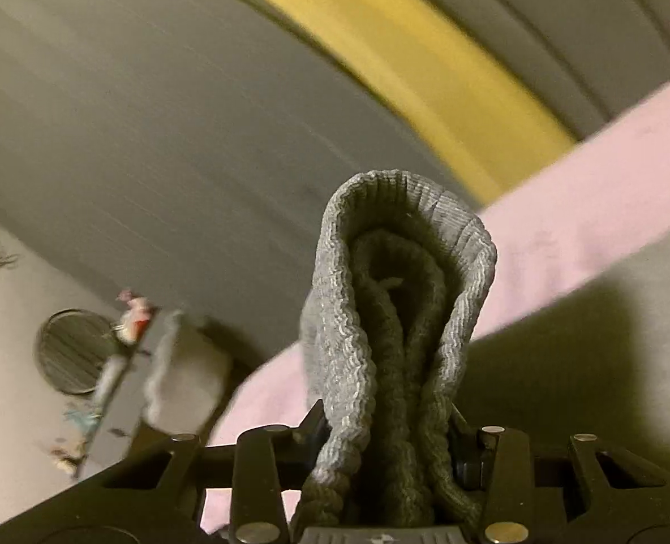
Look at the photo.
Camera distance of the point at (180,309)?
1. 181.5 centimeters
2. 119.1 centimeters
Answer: 1.
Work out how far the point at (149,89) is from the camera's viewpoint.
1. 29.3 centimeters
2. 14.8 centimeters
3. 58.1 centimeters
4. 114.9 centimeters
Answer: 4.
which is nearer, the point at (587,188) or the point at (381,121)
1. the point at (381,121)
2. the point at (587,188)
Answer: 2.
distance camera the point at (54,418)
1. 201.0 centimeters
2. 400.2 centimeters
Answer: 1.
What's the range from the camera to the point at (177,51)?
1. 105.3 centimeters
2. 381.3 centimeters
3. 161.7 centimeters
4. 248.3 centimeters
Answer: 1.
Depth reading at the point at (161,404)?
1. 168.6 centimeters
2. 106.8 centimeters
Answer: 1.
